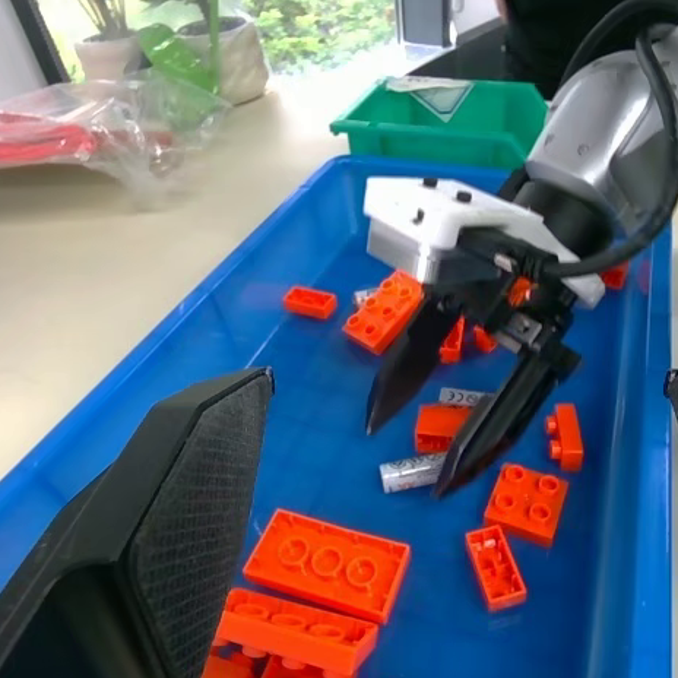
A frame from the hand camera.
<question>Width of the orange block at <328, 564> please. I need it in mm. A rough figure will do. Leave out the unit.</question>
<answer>29</answer>
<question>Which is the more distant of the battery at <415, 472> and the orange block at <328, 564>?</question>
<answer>battery</answer>
